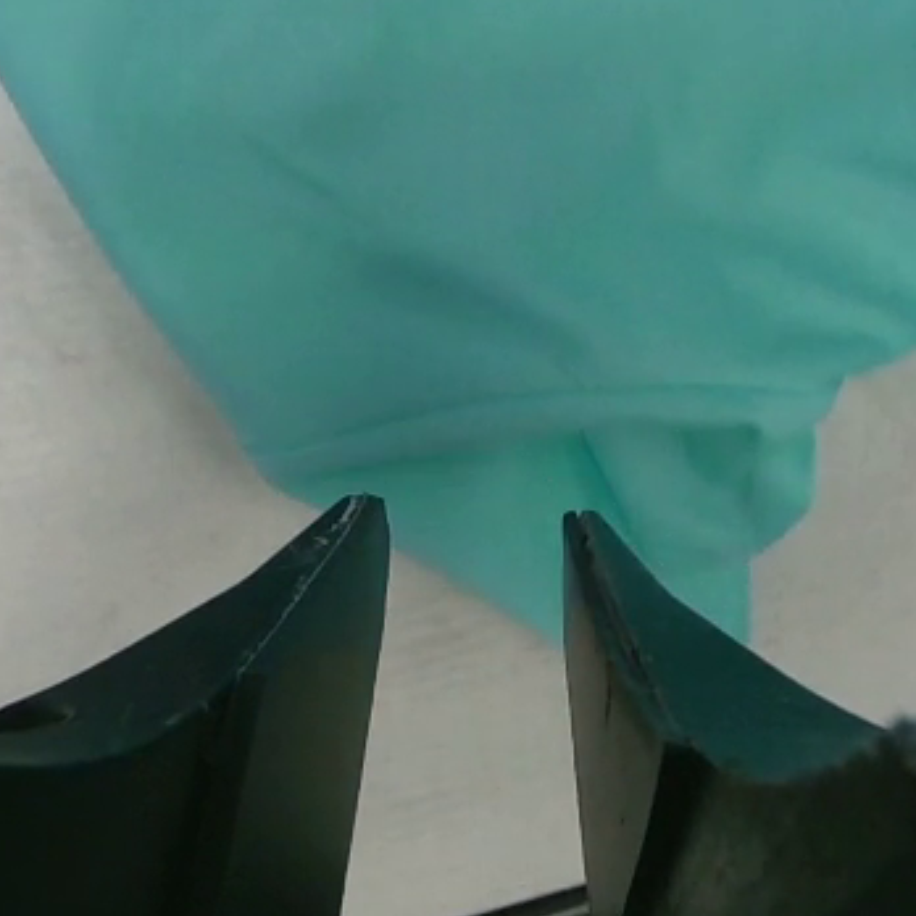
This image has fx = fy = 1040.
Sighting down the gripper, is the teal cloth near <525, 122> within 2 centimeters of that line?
Yep
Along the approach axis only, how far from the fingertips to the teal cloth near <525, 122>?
It's 0.095 meters.
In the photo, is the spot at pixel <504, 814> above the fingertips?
Nope.
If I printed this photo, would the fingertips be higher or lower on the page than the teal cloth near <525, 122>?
The fingertips are lower in the photo.
